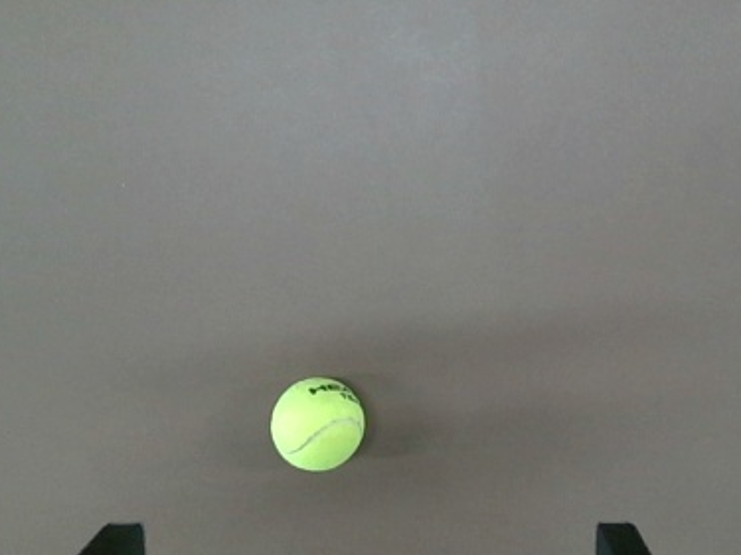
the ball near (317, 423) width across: 70mm.
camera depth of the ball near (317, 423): 549mm.
